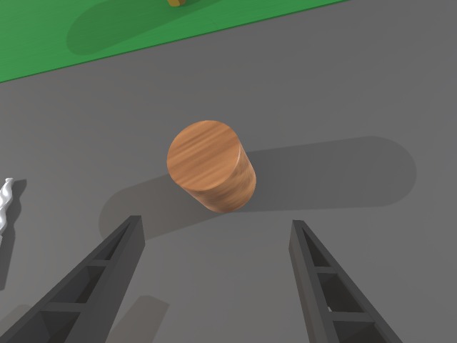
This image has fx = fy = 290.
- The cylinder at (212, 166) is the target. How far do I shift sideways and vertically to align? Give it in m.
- 0.005 metres to the left; 0.010 metres up
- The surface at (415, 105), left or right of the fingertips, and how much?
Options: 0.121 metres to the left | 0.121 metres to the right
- 0.121 metres to the right
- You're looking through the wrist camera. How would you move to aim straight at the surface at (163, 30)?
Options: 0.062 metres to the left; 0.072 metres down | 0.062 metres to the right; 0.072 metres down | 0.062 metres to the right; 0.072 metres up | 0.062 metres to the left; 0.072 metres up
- 0.062 metres to the left; 0.072 metres up
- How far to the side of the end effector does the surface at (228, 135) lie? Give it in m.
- 0.004 metres to the right
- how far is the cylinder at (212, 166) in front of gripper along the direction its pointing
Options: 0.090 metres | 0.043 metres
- 0.043 metres
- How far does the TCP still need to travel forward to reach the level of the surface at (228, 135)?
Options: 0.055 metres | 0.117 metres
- 0.055 metres
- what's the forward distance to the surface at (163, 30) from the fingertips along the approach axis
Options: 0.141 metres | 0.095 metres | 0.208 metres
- 0.208 metres
